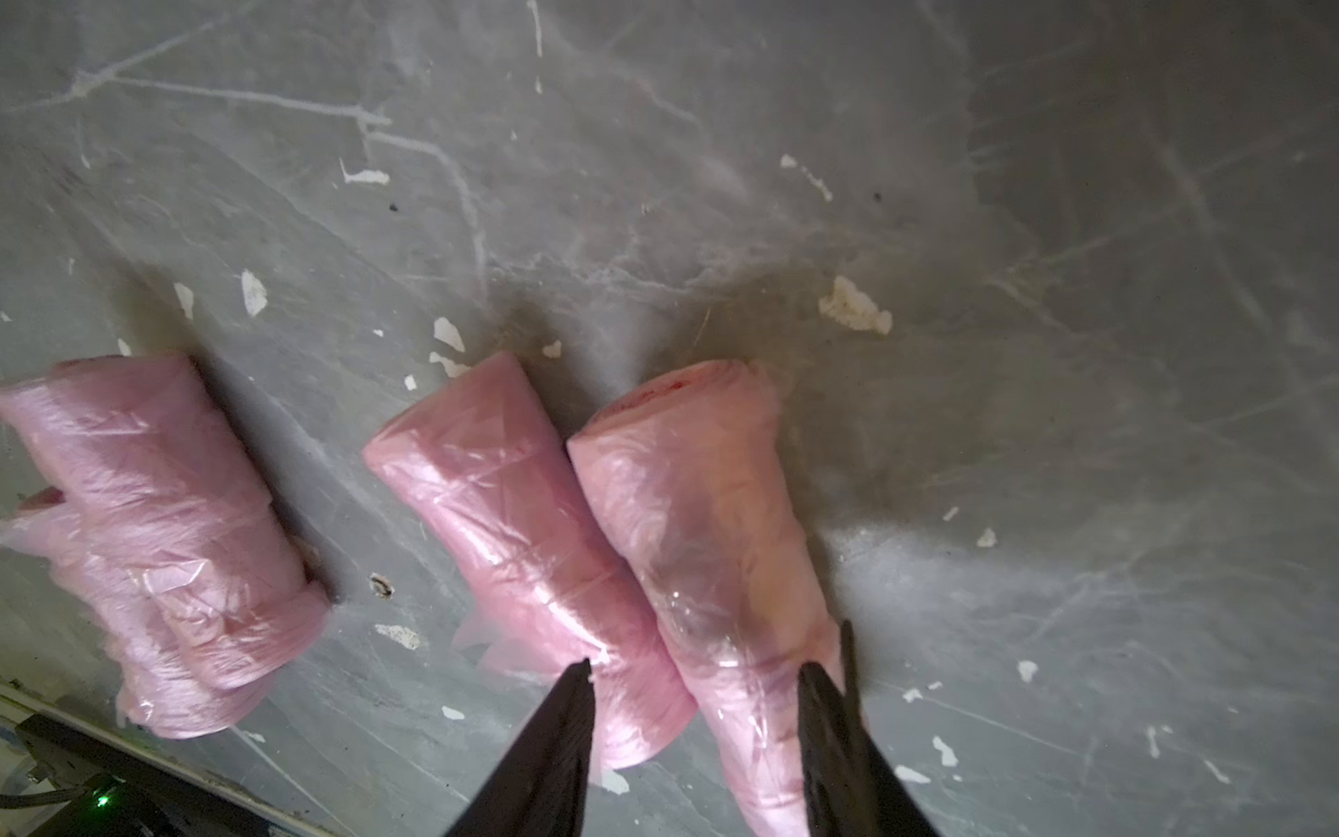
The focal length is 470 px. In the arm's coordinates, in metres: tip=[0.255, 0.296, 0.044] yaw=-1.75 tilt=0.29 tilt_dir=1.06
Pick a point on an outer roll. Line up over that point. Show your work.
Outer roll: pixel (697, 521)
Spot straight below the gripper: (697, 656)
Error right in the image ≈ -0.001 m
Error up in the image ≈ 0.031 m
Image right, in the arm's axes = (cos(yaw), sin(yaw)) = (cos(-1.75), sin(-1.75)) = (-0.178, -0.984)
Image up, in the arm's axes = (-sin(yaw), cos(yaw)) = (0.984, -0.178)
Move = error right × image right + error up × image up = -0.001 × (-0.178, -0.984) + 0.031 × (0.984, -0.178) = (0.031, -0.005) m
Target = tip + move = (0.255, 0.296) + (0.031, -0.005) = (0.286, 0.291) m
Distance to move = √(0.031² + (-0.005)²) = 0.031 m
Lined up already (within 0.02 m)? 0.031 ≥ 0.02, so no
